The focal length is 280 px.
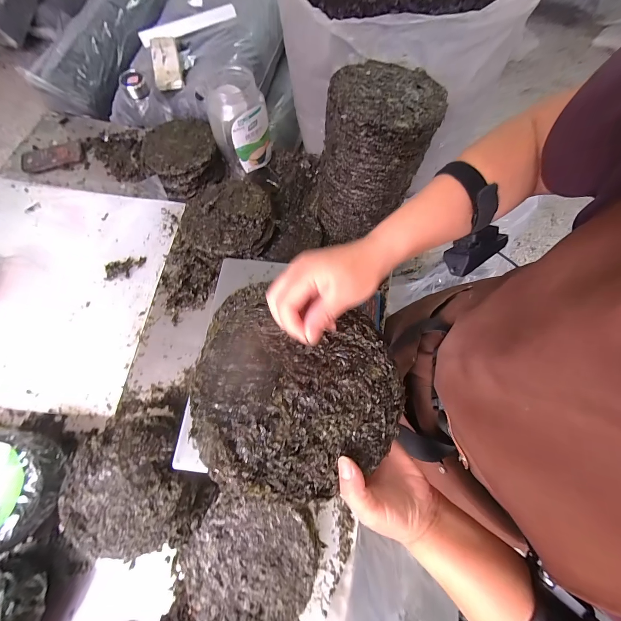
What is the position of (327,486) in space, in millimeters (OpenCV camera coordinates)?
(15, 150, 236)

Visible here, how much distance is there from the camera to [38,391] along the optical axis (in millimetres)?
587

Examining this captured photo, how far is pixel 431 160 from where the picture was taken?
2.545ft

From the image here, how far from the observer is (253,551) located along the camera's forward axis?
44.9 centimetres

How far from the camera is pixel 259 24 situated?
847 mm

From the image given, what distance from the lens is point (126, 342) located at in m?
0.628

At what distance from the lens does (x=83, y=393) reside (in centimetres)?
58.5

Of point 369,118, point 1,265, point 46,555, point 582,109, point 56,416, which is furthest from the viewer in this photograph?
point 1,265

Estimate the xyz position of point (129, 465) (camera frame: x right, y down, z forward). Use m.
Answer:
(-0.302, 0.257, 0.460)

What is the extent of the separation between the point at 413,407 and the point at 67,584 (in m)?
0.677

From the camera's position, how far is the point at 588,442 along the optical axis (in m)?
0.152

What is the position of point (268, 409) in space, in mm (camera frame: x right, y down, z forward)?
(-39, 92, 256)

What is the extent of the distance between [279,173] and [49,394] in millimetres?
769

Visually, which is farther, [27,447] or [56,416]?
[56,416]

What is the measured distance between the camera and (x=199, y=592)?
0.433 m

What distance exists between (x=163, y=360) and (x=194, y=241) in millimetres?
281

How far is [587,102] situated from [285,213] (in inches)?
24.03

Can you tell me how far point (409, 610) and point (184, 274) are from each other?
0.883 metres

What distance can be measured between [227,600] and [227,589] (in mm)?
13

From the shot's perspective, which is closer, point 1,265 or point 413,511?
point 413,511

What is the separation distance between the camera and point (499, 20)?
53.1 cm

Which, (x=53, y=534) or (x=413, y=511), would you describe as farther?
(x=53, y=534)

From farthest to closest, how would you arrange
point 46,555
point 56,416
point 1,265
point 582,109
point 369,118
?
point 1,265 > point 56,416 > point 46,555 > point 369,118 > point 582,109
